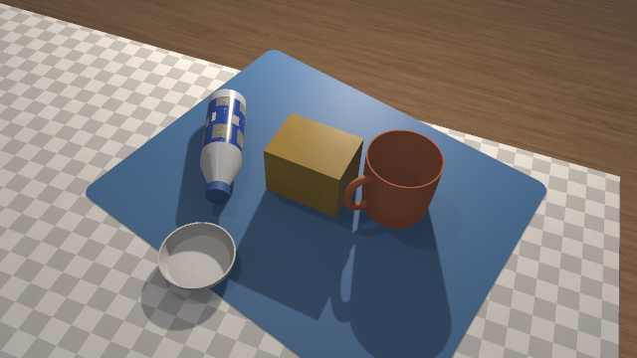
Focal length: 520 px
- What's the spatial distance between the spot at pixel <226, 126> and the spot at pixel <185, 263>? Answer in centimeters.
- 18.6 cm.
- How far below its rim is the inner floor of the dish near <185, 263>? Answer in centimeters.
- 1.7 cm.
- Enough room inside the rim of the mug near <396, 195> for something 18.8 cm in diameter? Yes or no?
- No.
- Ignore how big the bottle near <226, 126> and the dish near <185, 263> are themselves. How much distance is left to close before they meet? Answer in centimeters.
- 3.4 cm.
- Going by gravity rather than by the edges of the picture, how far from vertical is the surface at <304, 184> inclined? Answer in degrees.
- 0°.
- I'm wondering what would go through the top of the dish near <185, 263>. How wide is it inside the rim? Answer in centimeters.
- 8.4 cm.
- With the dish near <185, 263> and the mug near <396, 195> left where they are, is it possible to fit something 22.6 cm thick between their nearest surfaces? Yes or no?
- No.
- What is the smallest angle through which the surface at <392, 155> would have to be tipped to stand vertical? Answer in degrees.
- 2°.
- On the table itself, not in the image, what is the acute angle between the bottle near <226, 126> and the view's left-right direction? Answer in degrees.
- 88°.
